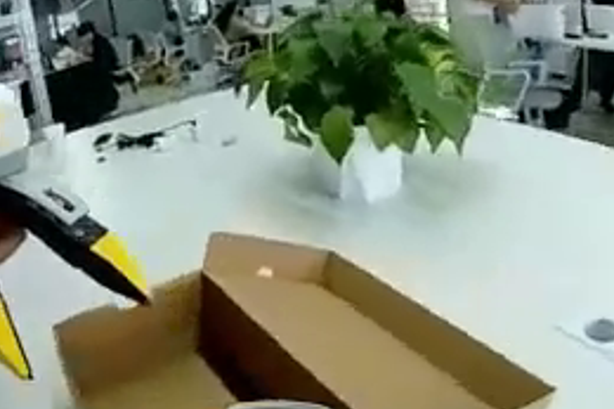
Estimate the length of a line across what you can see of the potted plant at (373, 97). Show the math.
True size ≈ 24.9 cm
Edges: (297, 21), (419, 143)
Apparent size = √((419 - 297)² + (143 - 21)²) = 173 px
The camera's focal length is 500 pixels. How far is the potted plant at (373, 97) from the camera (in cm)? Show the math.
Depth = focal length · true size / apparent size = 500 · 24.9 / 173 = 72.0 cm
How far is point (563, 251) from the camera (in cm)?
56.4
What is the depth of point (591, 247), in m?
0.561
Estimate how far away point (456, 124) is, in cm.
66.1
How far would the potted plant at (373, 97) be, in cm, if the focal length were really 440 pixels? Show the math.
Depth = focal length · true size / apparent size = 440 · 24.9 / 173 = 63.3 cm
